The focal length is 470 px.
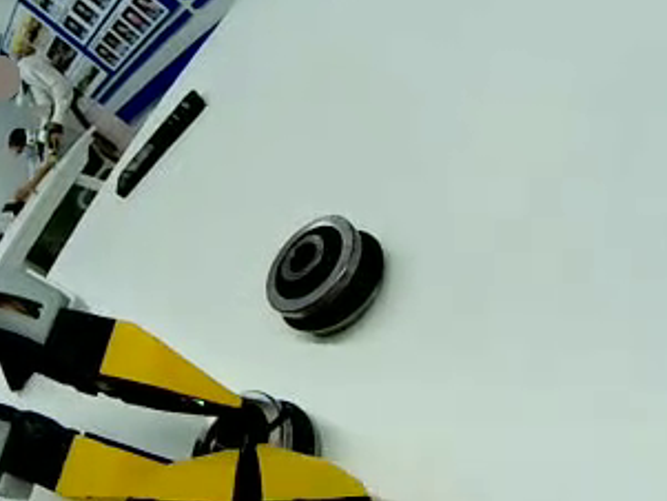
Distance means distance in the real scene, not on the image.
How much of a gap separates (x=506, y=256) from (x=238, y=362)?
0.119 m

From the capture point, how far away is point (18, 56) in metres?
3.168

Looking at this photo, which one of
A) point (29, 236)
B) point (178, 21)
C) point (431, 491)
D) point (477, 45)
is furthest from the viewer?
point (178, 21)

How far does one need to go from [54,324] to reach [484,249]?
14.5 centimetres

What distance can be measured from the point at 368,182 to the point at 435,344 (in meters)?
0.095

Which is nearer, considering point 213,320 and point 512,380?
point 512,380

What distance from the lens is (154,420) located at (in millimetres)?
208

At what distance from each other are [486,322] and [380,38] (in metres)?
0.236

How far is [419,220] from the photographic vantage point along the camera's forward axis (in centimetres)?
17.5

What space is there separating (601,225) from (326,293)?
0.091 meters

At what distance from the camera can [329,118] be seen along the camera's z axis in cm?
27.8

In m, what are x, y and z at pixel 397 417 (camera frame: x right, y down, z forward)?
(0.020, 0.049, 0.131)

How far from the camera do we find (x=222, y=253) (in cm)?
26.5

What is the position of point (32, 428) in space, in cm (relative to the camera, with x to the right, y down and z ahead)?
(-9.0, 5.7, 11.6)

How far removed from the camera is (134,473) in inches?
4.57

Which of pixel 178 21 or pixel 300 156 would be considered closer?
pixel 300 156

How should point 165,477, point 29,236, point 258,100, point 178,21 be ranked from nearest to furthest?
point 165,477, point 258,100, point 29,236, point 178,21

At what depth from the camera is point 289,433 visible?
135 mm

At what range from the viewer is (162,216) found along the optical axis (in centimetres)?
38.1

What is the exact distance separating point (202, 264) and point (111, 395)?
0.136 m

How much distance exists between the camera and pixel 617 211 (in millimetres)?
119

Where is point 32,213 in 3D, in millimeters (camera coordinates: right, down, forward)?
(-1298, -152, 1730)

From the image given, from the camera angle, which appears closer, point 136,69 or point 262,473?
point 262,473
